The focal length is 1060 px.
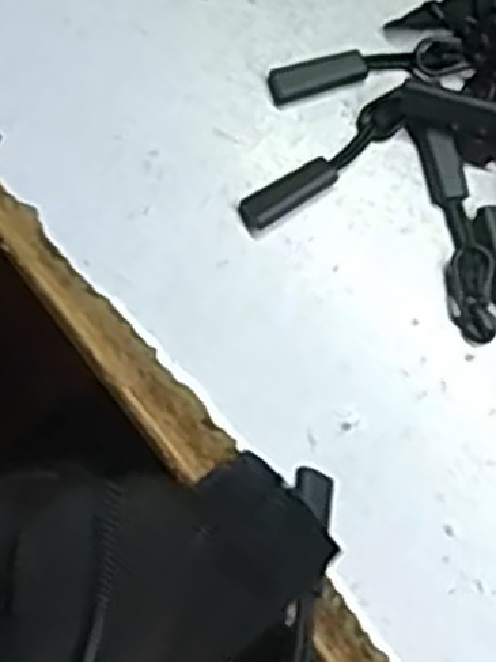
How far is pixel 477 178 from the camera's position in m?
0.259

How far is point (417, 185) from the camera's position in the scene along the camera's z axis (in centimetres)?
26.0

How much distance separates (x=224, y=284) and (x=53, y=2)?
0.087 meters

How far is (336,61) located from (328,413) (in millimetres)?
89

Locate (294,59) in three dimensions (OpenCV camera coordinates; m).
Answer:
(0.012, -0.069, 0.265)

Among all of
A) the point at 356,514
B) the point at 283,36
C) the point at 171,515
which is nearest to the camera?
the point at 171,515

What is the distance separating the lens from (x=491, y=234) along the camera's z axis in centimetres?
25.5

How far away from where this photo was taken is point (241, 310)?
0.252m

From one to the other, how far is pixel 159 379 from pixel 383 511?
0.195ft

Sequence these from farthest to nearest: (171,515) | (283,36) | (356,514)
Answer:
(283,36)
(356,514)
(171,515)

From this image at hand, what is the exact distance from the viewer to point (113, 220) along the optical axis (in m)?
0.255

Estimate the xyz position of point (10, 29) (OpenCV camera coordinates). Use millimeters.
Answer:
(-61, -77, 264)

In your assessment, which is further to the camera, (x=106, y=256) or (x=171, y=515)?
(x=106, y=256)

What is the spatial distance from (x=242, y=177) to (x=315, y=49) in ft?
0.129

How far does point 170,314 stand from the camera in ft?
0.824

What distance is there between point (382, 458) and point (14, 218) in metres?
0.105

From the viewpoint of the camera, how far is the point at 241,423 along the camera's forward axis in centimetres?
24.7

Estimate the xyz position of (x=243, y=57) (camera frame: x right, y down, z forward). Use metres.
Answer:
(-0.001, -0.070, 0.266)

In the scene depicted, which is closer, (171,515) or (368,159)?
(171,515)

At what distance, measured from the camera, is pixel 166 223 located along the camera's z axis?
0.256 meters

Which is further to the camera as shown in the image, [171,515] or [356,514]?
[356,514]

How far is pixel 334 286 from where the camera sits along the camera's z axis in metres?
0.255

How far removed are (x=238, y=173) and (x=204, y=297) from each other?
32 mm
